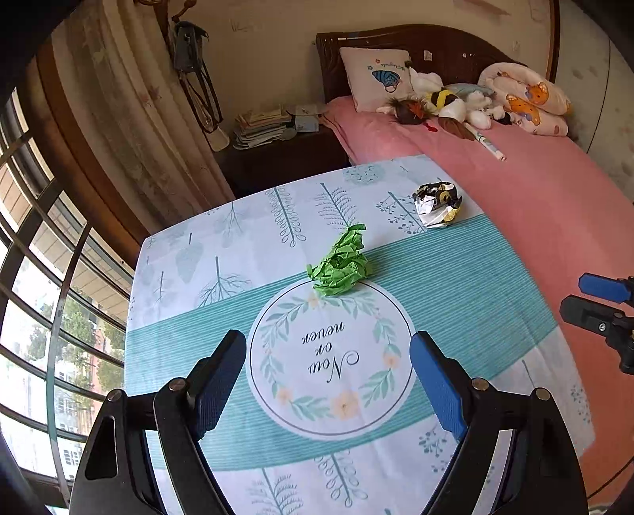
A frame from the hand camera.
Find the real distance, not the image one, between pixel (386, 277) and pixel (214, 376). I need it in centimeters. Approximately 26.6 cm.
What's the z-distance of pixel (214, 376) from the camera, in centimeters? Approximately 8.0 cm.
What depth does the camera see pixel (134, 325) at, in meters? Approximately 0.315 m.
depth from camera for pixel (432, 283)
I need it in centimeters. Approximately 30.0 cm.
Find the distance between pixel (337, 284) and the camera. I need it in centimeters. Approximately 28.9 cm.
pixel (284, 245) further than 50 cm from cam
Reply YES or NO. NO.
